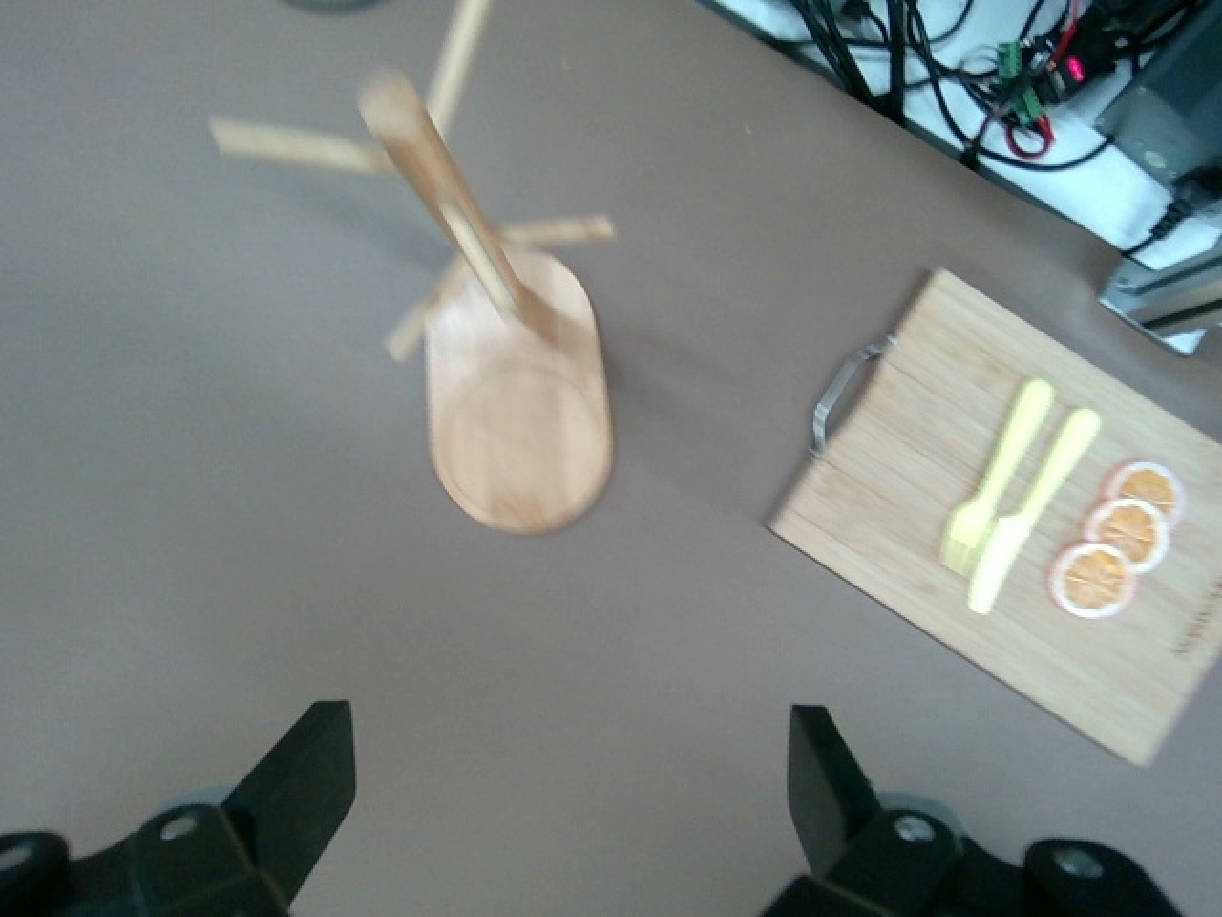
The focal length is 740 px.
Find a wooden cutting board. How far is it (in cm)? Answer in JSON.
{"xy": [871, 505], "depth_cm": 55.9}
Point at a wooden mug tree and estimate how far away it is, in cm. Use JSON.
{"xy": [520, 415], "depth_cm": 57.3}
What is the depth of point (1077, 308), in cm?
57.4
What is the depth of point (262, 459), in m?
0.585
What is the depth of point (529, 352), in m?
0.574
